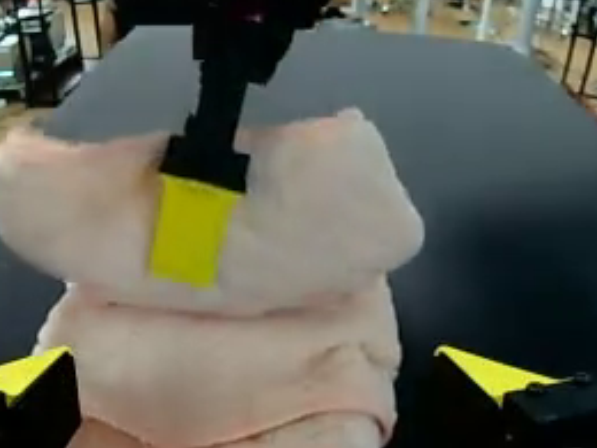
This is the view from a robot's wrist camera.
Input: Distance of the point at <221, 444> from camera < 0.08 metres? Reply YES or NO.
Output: NO
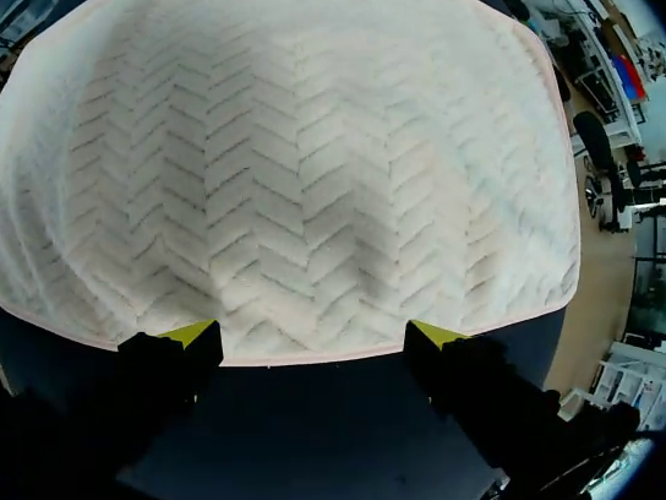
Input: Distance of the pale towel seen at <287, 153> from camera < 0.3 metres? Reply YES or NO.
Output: YES
